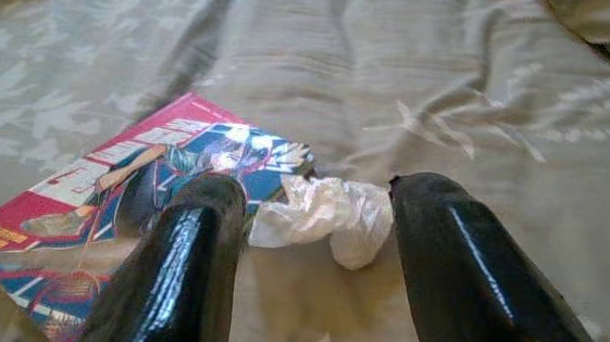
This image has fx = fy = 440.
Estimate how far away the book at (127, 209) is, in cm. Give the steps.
Physical span ≈ 20.5 cm
Edges: (10, 295), (246, 123)
Span in pixels = √((246 - 10)² + (295 - 123)²) = 292 px
Distance from the camera = focal length · physical span / span in pixels = 440 · 20.5 / 292 = 30.9 cm
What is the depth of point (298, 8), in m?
0.516
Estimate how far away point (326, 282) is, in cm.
28.3
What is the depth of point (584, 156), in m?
0.356
